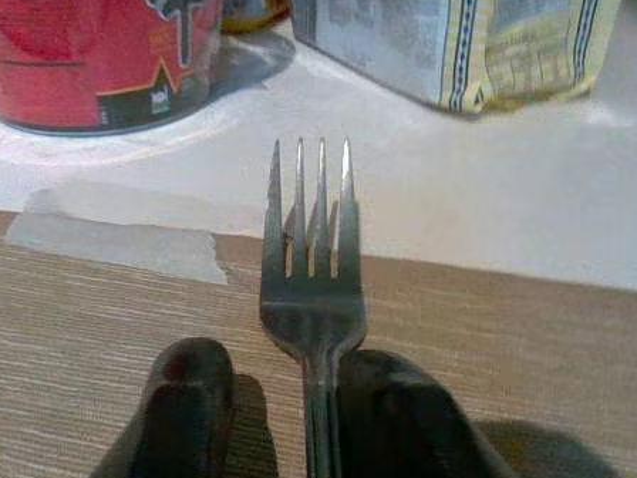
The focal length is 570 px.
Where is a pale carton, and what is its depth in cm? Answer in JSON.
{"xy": [451, 37], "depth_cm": 21.2}
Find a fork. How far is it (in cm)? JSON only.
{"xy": [314, 293], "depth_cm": 14.4}
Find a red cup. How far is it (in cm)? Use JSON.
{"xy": [90, 53], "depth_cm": 20.2}
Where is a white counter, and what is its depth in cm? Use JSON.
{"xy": [525, 187], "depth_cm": 18.7}
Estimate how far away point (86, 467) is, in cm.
10.8
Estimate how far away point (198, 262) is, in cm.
15.6
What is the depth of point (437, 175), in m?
0.195
